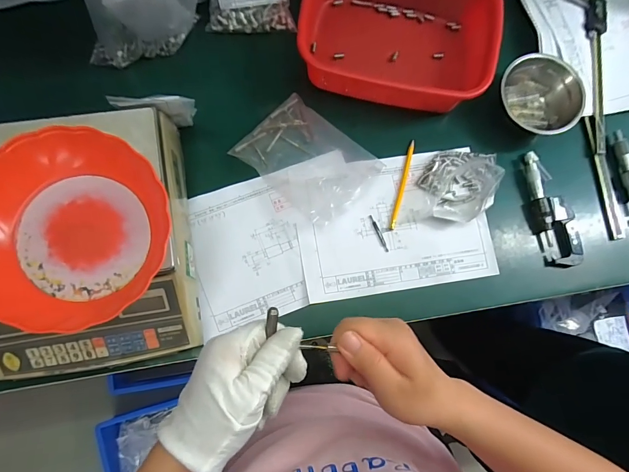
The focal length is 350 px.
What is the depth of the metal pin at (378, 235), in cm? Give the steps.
Edge pixels: (370, 214), (387, 252)
True span across the line of sight ≈ 6.3 cm
Span in pixels = √((387 - 370)² + (252 - 214)²) = 42 px
Depth = focal length · true span / span in pixels = 350 · 6.3 / 42 = 52.5 cm
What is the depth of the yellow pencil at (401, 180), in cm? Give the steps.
Edge pixels: (413, 140), (391, 231)
True span across the line of sight ≈ 14.8 cm
Span in pixels = √((413 - 391)² + (231 - 140)²) = 94 px
Depth = focal length · true span / span in pixels = 350 · 14.8 / 94 = 55.1 cm
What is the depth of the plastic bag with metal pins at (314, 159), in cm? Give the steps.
Edge pixels: (262, 121), (356, 200)
True span across the line of sight ≈ 18.9 cm
Span in pixels = √((356 - 262)² + (200 - 121)²) = 123 px
Depth = focal length · true span / span in pixels = 350 · 18.9 / 123 = 53.8 cm
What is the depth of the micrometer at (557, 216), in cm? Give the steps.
Edge pixels: (529, 151), (567, 267)
True span across the line of sight ≈ 19.1 cm
Span in pixels = √((567 - 529)² + (267 - 151)²) = 122 px
Depth = focal length · true span / span in pixels = 350 · 19.1 / 122 = 54.8 cm
